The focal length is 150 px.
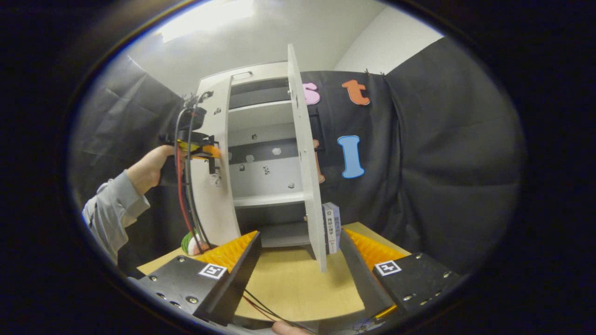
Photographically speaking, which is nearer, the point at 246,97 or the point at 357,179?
the point at 246,97

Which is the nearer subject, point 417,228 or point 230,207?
point 230,207

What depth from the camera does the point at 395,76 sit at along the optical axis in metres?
0.77

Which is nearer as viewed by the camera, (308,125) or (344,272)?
(308,125)

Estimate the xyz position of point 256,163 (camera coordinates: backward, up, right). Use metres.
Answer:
(-0.819, 0.052, -0.242)

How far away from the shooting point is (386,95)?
888 millimetres

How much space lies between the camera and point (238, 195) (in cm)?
80.3

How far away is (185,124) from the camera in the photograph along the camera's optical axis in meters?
0.25

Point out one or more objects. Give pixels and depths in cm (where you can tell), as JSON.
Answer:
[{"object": "bench", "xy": [289, 284], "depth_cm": 38.5}, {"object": "grey sleeve", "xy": [111, 209]}]

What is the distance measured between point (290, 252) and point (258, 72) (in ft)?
3.32

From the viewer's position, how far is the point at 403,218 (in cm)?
86.5

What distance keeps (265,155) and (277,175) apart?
0.488ft

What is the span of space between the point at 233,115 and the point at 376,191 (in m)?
1.01

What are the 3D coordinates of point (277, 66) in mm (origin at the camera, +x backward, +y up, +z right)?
(-568, 595, -109)

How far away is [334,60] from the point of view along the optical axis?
1818 mm

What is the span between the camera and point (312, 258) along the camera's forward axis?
555 millimetres

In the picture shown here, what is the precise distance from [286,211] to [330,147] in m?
0.52

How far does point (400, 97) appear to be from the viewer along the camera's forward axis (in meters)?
0.80
